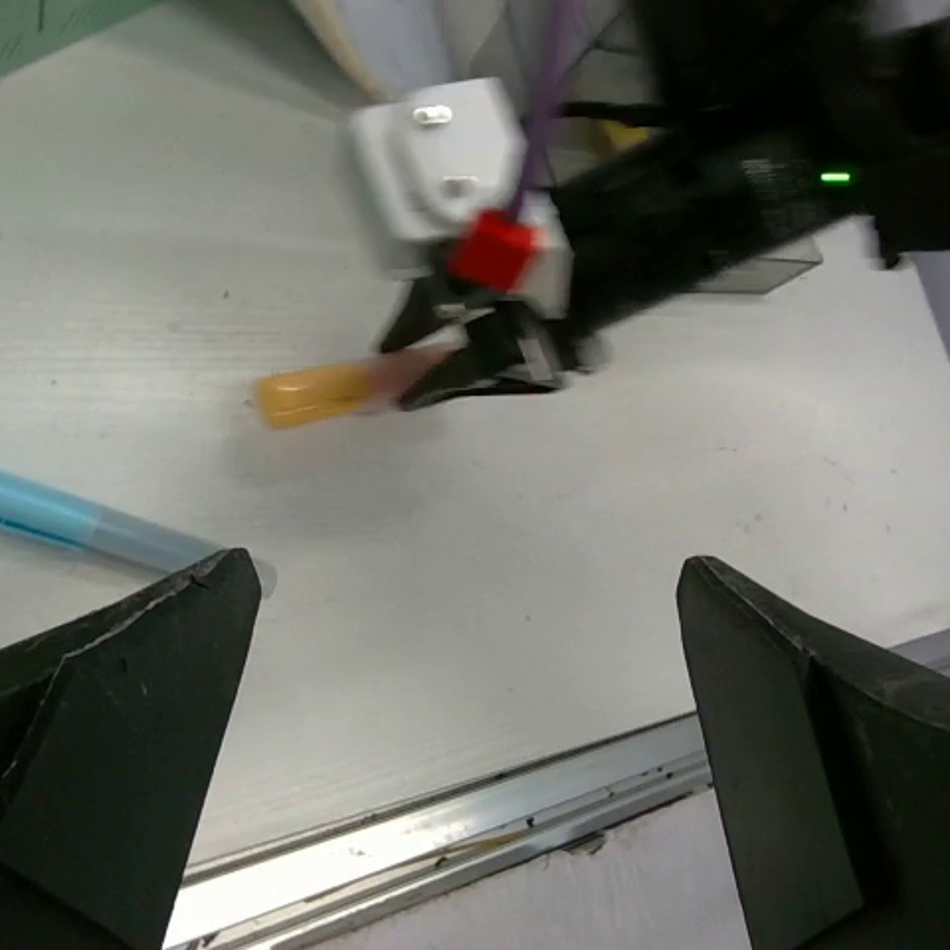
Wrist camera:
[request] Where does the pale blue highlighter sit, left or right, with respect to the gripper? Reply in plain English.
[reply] The lateral correction needed for the pale blue highlighter is to the left.
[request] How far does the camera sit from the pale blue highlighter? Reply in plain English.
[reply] Measured from the camera, the pale blue highlighter is 283 mm away.
